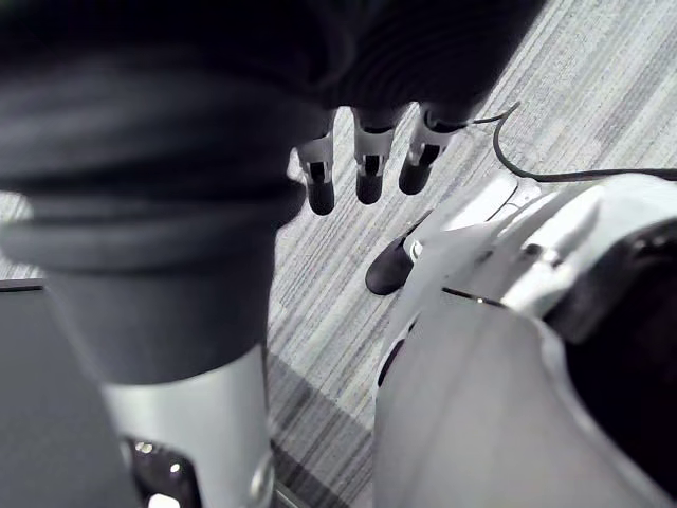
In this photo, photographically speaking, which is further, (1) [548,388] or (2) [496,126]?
(2) [496,126]

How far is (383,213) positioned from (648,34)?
0.512 m

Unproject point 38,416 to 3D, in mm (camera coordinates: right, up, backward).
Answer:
(-298, -154, -322)

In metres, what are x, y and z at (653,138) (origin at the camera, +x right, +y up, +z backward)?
(0.519, 0.206, -0.505)

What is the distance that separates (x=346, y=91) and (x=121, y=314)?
5.3 cm

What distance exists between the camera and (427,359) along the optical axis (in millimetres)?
125

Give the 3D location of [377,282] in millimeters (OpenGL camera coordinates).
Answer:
(86, -29, -589)

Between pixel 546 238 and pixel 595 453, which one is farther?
pixel 546 238

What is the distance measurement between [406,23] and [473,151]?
60.5 cm

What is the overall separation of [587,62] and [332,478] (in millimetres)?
892

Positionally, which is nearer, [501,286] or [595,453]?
[595,453]

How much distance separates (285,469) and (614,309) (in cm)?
75.0

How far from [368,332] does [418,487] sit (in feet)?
1.800

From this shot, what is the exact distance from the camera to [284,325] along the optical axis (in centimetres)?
68.1

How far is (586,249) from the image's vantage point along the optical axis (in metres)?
0.110

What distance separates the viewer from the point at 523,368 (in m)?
0.088

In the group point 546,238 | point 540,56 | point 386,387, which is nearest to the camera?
point 546,238

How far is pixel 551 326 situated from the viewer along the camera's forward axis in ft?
0.340

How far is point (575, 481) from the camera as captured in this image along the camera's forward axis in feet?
0.207

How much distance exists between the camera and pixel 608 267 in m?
0.100

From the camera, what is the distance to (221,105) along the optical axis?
1.59 inches

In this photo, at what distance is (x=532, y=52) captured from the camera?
1.785 ft

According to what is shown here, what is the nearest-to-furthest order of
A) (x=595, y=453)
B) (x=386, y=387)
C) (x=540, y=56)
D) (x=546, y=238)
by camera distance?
(x=595, y=453)
(x=546, y=238)
(x=386, y=387)
(x=540, y=56)
